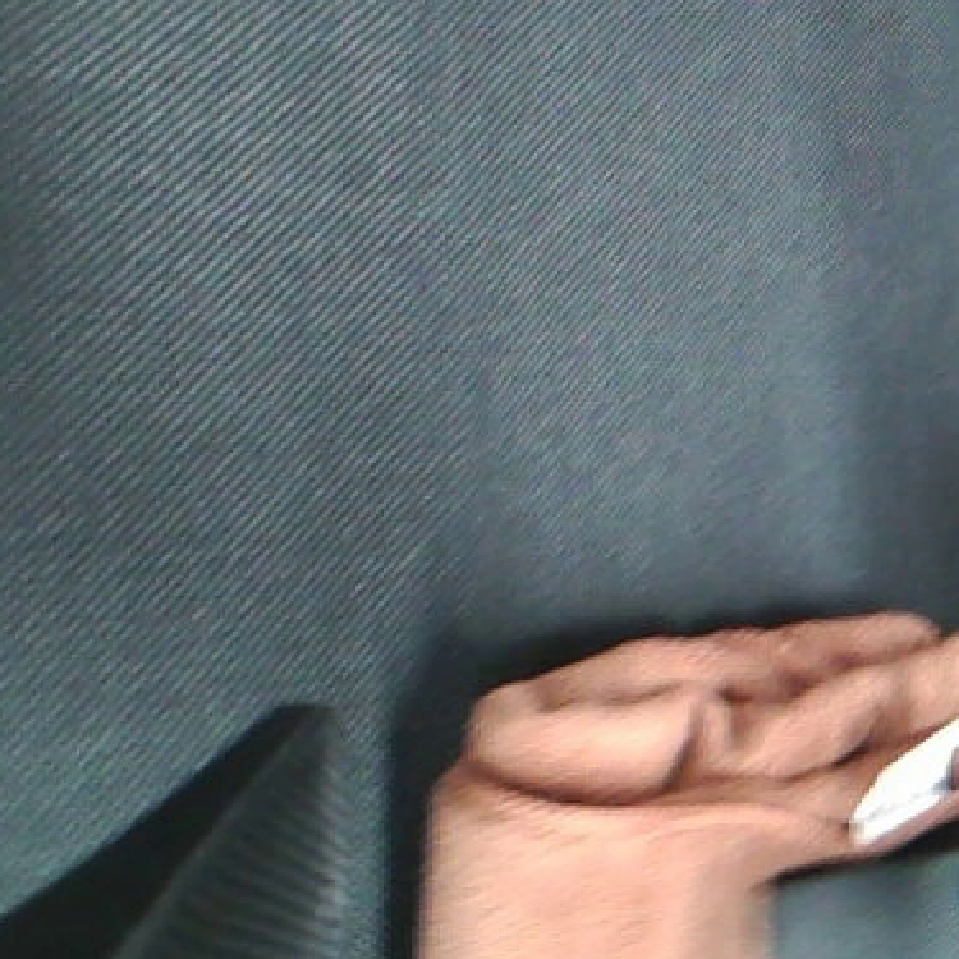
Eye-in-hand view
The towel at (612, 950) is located 0.110 metres from the end effector's fingertips.
